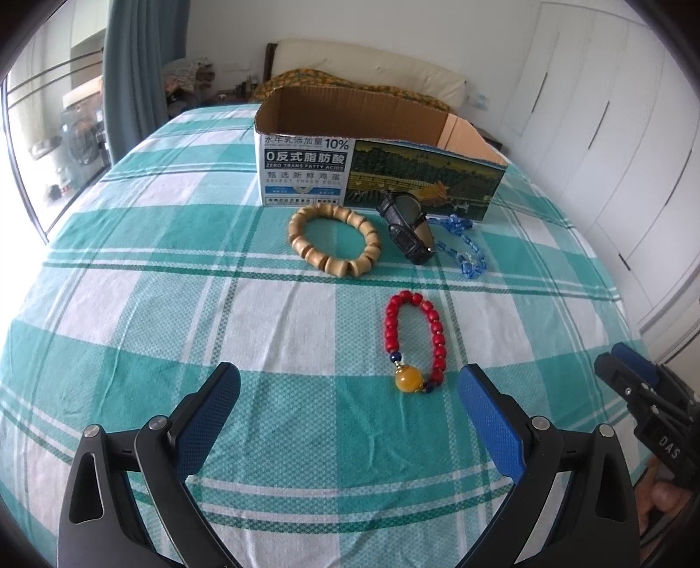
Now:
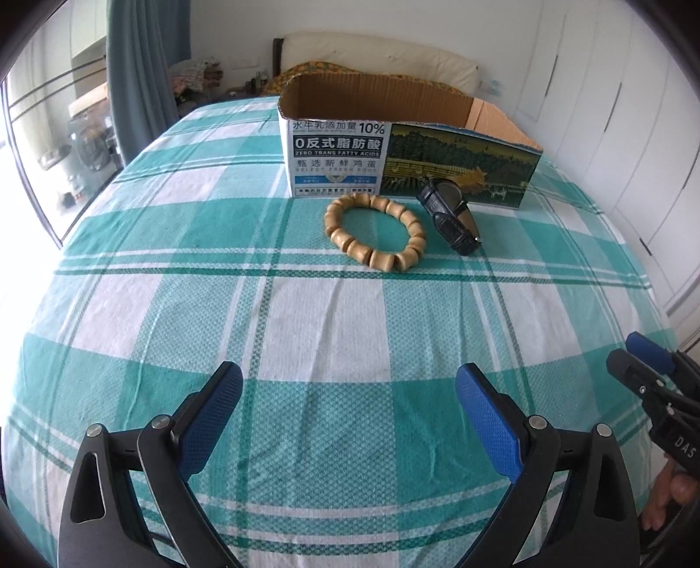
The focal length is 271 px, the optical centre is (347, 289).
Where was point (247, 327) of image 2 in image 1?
[212, 321]
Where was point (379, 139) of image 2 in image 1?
[344, 154]
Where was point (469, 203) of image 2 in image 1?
[429, 216]
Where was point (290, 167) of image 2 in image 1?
[261, 178]
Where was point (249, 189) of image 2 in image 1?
[224, 196]
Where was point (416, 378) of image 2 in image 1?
[359, 373]
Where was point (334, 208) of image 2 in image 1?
[298, 217]
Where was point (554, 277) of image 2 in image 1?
[511, 287]
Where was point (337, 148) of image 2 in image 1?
[304, 162]
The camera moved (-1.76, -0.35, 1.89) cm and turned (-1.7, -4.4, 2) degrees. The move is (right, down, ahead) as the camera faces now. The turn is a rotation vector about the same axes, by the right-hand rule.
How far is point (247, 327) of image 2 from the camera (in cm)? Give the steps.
Same point in image 1: (212, 321)
Lens distortion: too large to triangulate
Depth ~ 15.7 cm
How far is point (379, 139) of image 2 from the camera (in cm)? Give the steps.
Same point in image 1: (344, 154)
Lens distortion: too large to triangulate
Depth ~ 20.1 cm
